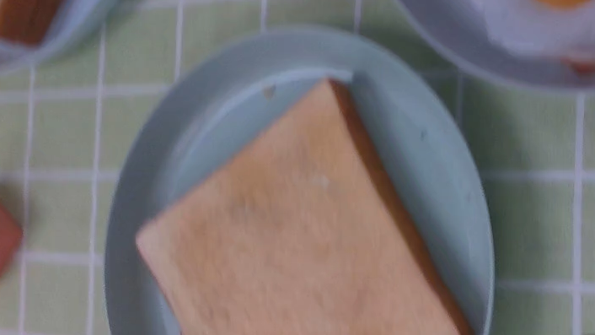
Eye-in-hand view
is the surface at (298, 133) closer than 70 cm to the camera
(Y/N) -> Y
the depth at the surface at (593, 83)? -> Roughly 26.8 cm from the viewpoint.
Compute the depth of the surface at (316, 64) in camera coordinates. -> Depth: 34.2 cm.
how far away is the surface at (278, 191) from the camera in this shot -> 32.7 cm or so.
